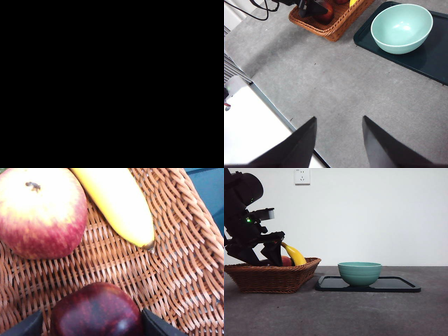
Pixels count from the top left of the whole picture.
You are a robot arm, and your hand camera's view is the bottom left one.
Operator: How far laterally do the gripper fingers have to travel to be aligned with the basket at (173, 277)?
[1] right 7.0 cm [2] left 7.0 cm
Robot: 1
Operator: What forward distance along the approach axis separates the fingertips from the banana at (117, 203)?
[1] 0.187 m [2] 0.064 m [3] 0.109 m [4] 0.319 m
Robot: 2
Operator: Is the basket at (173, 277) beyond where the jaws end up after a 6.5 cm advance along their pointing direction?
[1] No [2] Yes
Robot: 1
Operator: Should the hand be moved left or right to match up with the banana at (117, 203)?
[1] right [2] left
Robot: 1
